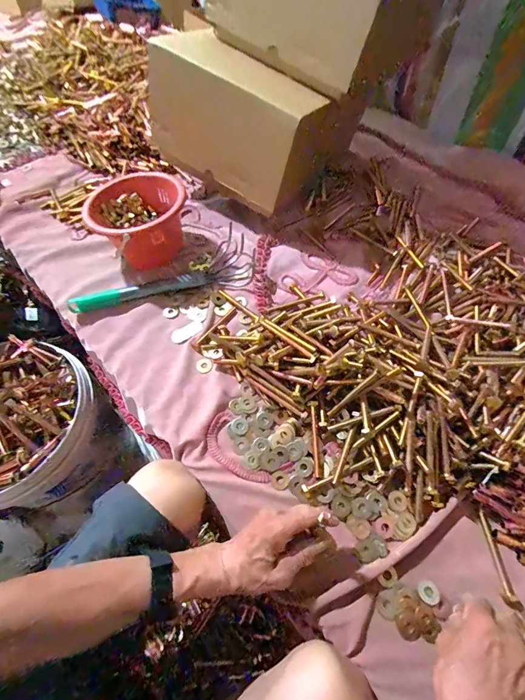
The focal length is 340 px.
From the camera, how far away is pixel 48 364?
67.5 centimetres

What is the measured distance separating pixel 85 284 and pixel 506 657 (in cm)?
76.2

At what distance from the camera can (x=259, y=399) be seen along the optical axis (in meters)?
0.526

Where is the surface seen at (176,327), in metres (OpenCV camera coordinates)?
(-0.150, -0.040, 0.597)

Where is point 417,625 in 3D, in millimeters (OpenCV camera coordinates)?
(178, 316, 390)

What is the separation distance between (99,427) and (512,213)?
1.029 metres

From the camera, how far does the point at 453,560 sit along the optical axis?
42.7 cm

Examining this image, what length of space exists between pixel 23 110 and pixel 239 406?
3.017 feet

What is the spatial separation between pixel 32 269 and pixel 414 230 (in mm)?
767

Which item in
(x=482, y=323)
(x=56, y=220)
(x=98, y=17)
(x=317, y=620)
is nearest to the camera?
(x=317, y=620)

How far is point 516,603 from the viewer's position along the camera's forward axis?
0.403m

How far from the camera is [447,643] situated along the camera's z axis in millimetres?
338

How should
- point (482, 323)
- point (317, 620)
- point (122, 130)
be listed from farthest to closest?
point (122, 130), point (482, 323), point (317, 620)

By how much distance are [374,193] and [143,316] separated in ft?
1.810

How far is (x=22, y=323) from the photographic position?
910 mm

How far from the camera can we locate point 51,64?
3.169 ft

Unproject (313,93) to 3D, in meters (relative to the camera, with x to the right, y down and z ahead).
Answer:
(0.138, -0.690, 0.917)

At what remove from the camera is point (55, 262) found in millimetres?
670

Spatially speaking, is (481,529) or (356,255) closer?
(481,529)

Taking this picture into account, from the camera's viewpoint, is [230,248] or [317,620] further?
[230,248]

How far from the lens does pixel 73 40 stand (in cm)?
97.8

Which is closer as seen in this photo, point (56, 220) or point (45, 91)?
point (56, 220)

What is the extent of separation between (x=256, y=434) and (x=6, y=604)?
0.311 m
